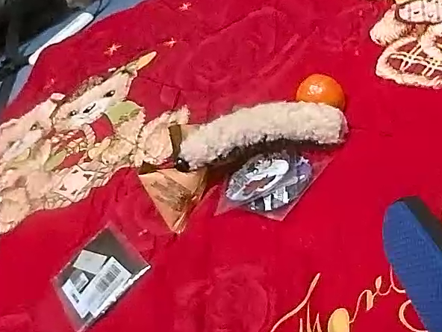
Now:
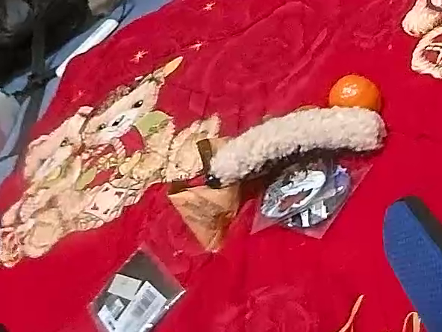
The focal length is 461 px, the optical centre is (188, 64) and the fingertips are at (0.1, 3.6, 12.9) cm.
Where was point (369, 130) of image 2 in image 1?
[332, 125]
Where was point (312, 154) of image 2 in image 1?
[277, 144]
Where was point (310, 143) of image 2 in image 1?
[276, 133]
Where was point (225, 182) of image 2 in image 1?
[193, 166]
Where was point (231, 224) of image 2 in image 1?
[196, 206]
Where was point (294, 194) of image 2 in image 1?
[258, 180]
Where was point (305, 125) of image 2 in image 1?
[273, 117]
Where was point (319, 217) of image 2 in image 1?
[280, 201]
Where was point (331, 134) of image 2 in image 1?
[296, 126]
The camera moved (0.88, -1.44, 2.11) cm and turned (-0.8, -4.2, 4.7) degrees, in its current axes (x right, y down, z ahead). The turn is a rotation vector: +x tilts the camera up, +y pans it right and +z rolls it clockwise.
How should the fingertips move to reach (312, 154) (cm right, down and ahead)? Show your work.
In image 1: (277, 144)
Lens distortion: too large to triangulate
Estimated depth: about 31.7 cm
Right of the camera: about 8.8 cm
Down from the camera: about 6.4 cm
From the fingertips = (right, down, depth) - fingertips = (8.8, 6.4, 31.7) - (0.1, 3.6, 12.9) = (8.7, 2.8, 18.8) cm
Between the fingers? no
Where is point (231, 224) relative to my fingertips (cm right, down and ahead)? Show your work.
In image 1: (196, 206)
Lens distortion: too large to triangulate
Estimated depth: about 32.8 cm
Right of the camera: about 3.2 cm
Down from the camera: about 11.9 cm
From the fingertips = (right, down, depth) - fingertips = (3.2, 11.9, 32.8) - (0.1, 3.6, 12.9) = (3.1, 8.3, 19.9) cm
Between the fingers? no
